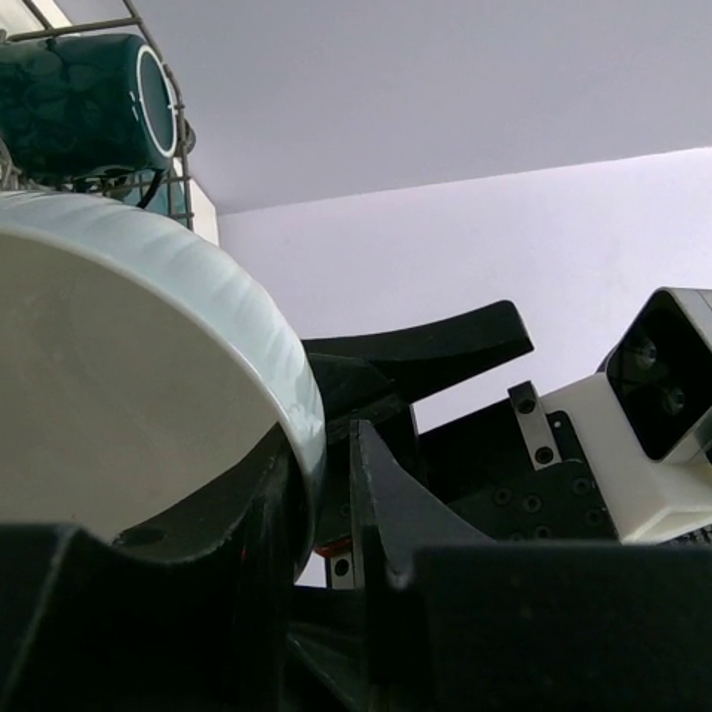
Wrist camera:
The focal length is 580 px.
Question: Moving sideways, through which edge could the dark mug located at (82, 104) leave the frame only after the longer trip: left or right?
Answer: Right

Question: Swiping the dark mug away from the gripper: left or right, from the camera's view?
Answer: Left

